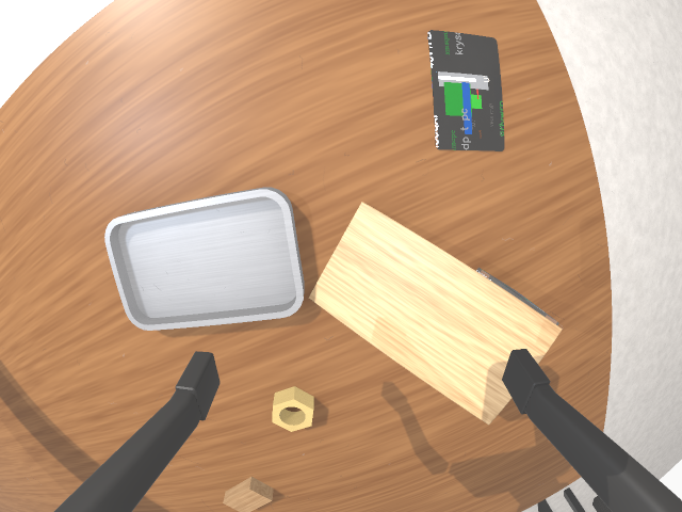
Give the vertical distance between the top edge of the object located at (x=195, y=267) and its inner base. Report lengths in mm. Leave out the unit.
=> 12
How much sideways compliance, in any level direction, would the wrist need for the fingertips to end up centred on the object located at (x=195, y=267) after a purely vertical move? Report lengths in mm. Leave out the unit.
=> 97
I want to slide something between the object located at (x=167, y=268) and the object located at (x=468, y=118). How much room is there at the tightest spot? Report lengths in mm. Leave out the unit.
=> 104
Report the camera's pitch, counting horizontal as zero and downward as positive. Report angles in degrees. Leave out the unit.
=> 74
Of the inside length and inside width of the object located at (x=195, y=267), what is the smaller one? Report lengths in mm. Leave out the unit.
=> 76
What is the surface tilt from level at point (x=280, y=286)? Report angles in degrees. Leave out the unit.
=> 0
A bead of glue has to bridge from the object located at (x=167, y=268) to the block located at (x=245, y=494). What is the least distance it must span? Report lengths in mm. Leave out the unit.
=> 189
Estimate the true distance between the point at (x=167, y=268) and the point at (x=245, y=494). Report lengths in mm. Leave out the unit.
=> 241
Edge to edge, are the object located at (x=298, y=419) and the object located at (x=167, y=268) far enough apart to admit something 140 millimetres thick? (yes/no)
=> no
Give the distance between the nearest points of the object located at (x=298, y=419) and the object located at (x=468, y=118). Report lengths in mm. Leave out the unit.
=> 208
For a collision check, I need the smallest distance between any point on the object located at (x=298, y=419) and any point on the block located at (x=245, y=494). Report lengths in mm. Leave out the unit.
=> 102
